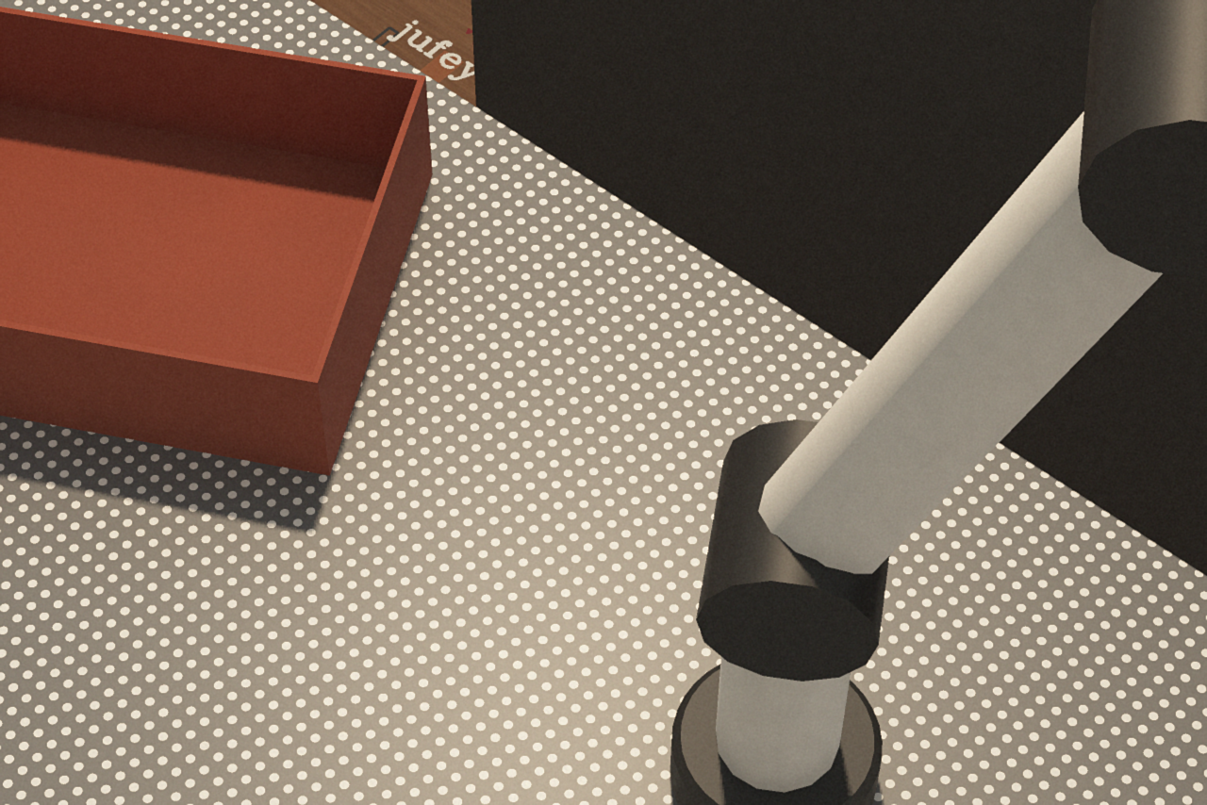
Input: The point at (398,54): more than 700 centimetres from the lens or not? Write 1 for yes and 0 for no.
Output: 0
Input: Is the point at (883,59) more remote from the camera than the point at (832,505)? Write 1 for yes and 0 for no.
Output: 1
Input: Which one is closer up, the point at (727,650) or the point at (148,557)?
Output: the point at (727,650)
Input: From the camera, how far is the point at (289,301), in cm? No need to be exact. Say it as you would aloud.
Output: one hundred thirty-nine centimetres
